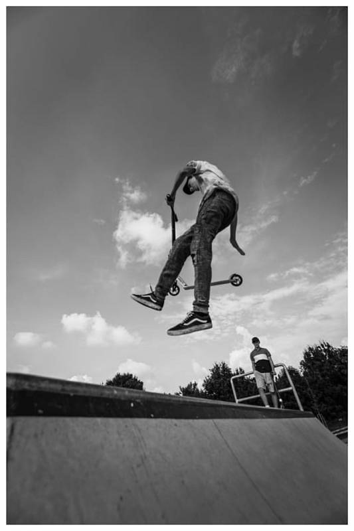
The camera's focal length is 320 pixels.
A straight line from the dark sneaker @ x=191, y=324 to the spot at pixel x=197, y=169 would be 3.9 ft long.
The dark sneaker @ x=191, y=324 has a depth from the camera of 6.6 ft.
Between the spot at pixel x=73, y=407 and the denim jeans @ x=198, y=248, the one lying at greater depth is the denim jeans @ x=198, y=248.
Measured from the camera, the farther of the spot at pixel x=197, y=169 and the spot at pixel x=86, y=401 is the spot at pixel x=197, y=169.
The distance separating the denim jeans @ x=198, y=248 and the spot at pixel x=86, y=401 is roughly 4.3 ft.
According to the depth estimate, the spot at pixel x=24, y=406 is 2.9 ft from the camera.
